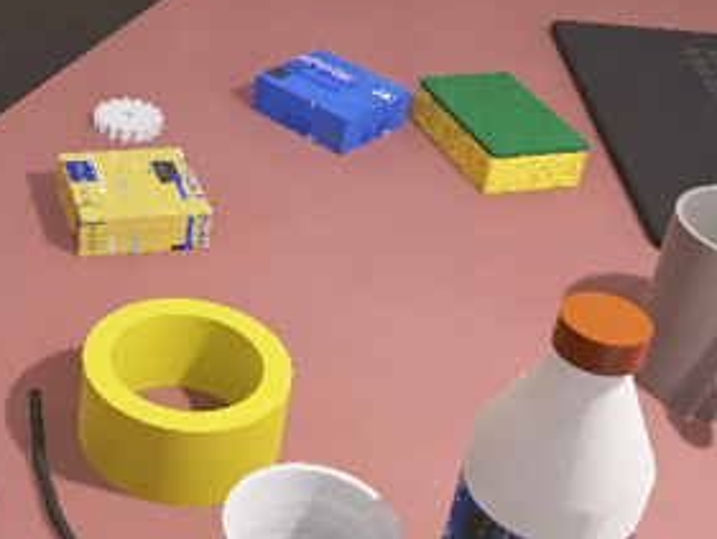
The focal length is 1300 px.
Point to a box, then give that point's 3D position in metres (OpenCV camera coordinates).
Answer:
[131,203], at (-0.137, -0.040, 0.783)

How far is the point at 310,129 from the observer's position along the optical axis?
36.94 inches

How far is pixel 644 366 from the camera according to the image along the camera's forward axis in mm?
760

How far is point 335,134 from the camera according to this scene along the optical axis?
36.42 inches

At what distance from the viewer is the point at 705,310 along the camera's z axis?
720 mm

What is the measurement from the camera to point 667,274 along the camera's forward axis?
73.5 cm

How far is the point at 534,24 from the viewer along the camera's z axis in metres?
1.18

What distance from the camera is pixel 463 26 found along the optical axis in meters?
1.15

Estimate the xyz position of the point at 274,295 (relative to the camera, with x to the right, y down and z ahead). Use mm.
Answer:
(-51, 15, 778)

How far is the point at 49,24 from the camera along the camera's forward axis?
256.1 centimetres
